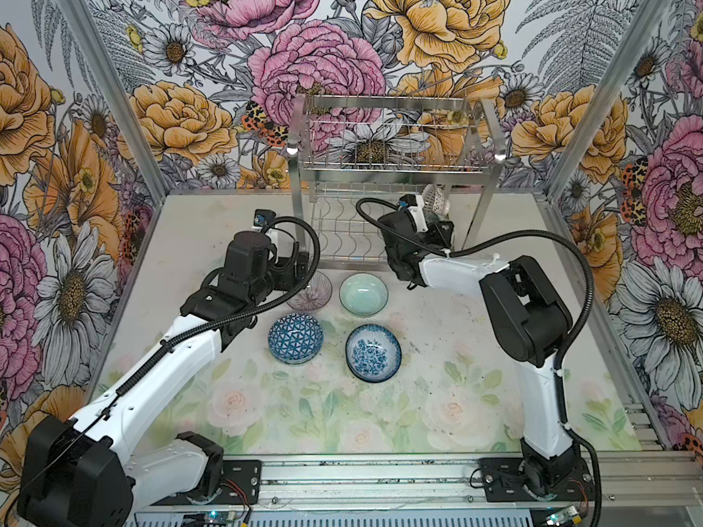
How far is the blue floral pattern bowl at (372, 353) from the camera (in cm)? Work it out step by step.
Opposite edges: (352, 373), (392, 333)
Physical size ≈ 11.7 cm
Size in the image = √((392 - 352)² + (373 - 333)²) = 57 px
Focal length ≈ 410 px
Depth = focal length × physical size / size in the image = 410 × 11.7 / 57 = 84.2 cm
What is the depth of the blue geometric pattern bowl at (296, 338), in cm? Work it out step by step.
Opposite edges: (277, 358), (316, 319)
Physical size ≈ 11.4 cm
Size in the image = √((316 - 277)² + (358 - 319)²) = 55 px
Depth = focal length × physical size / size in the image = 410 × 11.4 / 55 = 85.0 cm
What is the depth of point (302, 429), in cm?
81.1
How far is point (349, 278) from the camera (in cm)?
97.5
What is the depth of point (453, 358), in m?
0.91
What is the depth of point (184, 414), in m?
0.83
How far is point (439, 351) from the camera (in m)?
0.92
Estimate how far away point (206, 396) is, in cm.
85.4
